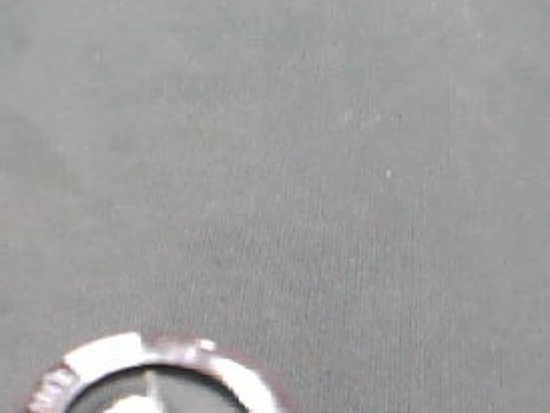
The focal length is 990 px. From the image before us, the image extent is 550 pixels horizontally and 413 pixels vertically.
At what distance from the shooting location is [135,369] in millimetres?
103

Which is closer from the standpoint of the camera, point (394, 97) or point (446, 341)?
point (446, 341)

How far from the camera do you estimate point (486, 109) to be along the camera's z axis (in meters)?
0.676

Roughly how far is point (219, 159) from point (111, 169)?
68 mm

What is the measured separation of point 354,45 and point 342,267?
0.655ft

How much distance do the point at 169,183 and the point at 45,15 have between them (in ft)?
0.597

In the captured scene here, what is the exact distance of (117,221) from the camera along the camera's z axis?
0.573 meters

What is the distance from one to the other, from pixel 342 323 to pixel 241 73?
8.22 inches

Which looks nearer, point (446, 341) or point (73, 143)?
point (446, 341)

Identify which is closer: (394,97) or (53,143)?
(53,143)

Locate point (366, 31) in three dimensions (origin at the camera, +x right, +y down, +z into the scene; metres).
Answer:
(0.063, -0.124, 0.716)

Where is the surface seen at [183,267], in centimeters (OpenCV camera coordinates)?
(-5.2, 3.5, 55.7)

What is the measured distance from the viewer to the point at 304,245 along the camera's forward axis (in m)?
0.579

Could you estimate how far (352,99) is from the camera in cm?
66.7

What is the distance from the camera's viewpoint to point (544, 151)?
654mm

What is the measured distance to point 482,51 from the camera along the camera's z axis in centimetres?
71.4

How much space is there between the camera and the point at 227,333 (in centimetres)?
53.1

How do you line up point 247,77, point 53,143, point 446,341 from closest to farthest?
point 446,341, point 53,143, point 247,77

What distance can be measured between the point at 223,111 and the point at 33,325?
0.669 feet

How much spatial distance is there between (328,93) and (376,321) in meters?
0.184

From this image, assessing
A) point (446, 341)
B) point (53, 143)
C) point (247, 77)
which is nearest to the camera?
point (446, 341)

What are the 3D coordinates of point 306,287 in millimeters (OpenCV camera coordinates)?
(17, 46, 559)

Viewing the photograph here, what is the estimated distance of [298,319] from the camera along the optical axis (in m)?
0.544
